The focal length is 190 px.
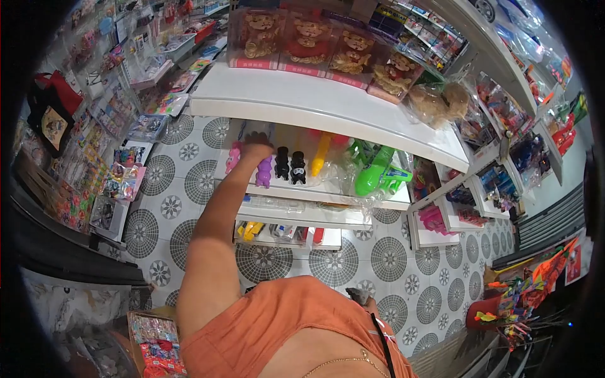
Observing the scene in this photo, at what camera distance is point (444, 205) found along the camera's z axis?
1185 mm

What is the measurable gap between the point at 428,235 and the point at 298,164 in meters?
1.479

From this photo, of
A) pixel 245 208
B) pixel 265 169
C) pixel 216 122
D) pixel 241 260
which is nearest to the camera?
pixel 265 169

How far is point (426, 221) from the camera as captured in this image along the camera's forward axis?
4.731 ft

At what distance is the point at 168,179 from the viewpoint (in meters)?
1.245

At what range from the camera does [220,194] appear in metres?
0.367

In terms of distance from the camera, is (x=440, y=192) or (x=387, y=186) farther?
(x=440, y=192)

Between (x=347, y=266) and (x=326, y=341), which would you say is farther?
(x=347, y=266)

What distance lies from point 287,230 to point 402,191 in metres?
0.607

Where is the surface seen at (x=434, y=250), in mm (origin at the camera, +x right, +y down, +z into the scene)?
(1261, 573, 1509)

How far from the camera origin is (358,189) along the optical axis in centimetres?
53.5

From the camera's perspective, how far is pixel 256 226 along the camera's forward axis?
3.458 ft

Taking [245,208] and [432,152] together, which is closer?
[432,152]

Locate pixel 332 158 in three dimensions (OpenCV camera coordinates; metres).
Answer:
(0.089, -0.112, 0.634)

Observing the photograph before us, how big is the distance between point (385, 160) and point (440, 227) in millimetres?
1384

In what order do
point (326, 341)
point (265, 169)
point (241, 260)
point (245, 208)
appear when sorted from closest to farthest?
point (326, 341) < point (265, 169) < point (245, 208) < point (241, 260)

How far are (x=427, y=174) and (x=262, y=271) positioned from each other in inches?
68.41

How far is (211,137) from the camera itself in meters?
1.482

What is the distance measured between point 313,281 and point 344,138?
508 millimetres

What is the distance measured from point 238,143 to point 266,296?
17.88 inches

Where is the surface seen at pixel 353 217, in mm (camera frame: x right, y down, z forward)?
(238, 125, 942)

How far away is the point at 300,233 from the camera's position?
1116 millimetres

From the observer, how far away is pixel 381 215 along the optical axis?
155.2 cm
